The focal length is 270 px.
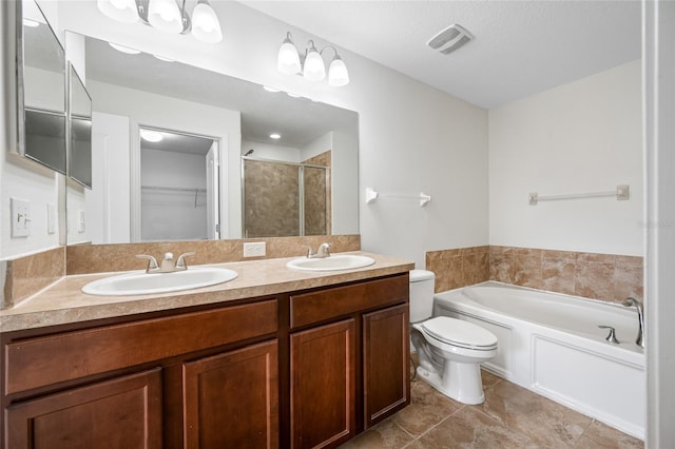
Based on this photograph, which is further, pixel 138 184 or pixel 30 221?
pixel 138 184

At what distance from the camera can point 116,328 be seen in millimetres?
816

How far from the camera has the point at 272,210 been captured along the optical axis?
5.59 feet

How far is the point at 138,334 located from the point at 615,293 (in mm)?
3187

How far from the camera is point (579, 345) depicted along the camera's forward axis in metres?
1.67

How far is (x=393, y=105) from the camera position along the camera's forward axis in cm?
226

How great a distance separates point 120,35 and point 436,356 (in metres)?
2.69

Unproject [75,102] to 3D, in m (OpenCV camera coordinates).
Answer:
(-1.14, -0.53, 1.17)

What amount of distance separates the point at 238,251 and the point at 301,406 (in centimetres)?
86

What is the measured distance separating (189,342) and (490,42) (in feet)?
8.27

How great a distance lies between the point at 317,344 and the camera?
1.21 m

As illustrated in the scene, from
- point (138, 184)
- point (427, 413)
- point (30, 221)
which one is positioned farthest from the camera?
point (427, 413)

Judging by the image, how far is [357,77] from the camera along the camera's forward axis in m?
2.05

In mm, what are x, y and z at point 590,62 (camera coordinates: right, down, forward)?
(1993, -1277, 2119)

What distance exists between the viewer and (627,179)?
214cm

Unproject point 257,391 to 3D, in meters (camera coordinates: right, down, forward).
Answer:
(-0.31, 0.66, 1.06)

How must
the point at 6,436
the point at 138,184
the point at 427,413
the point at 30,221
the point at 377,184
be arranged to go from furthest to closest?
1. the point at 377,184
2. the point at 427,413
3. the point at 138,184
4. the point at 30,221
5. the point at 6,436

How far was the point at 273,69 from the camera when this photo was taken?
1.70 metres

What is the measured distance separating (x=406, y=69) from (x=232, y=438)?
2624 millimetres

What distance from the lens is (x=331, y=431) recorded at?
1.26 metres

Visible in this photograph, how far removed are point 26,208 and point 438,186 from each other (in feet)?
8.59

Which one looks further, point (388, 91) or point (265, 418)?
point (388, 91)

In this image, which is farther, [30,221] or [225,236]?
[225,236]
